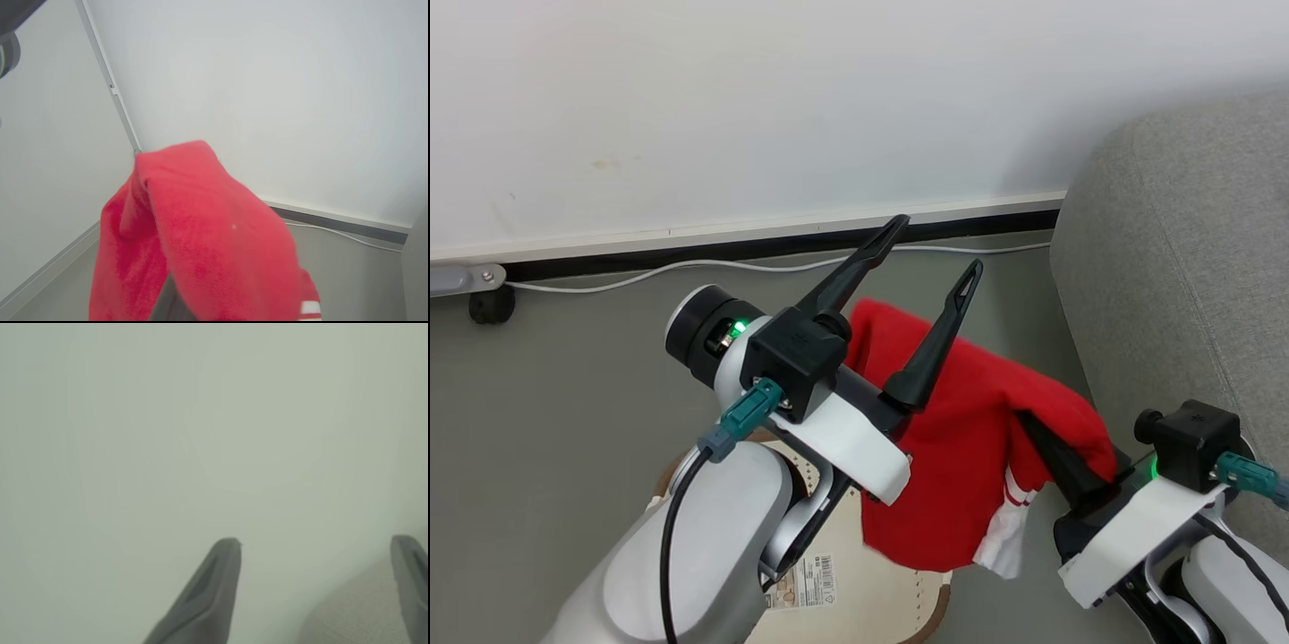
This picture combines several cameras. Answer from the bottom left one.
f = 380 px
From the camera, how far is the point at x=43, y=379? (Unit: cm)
~53.8 centimeters
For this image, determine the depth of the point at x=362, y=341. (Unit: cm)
~75.3 centimeters
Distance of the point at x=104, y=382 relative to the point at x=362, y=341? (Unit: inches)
~19.8 inches
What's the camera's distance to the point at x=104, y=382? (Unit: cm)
~56.7 centimeters
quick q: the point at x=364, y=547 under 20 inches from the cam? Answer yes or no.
No
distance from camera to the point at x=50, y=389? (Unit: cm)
~54.2 centimeters
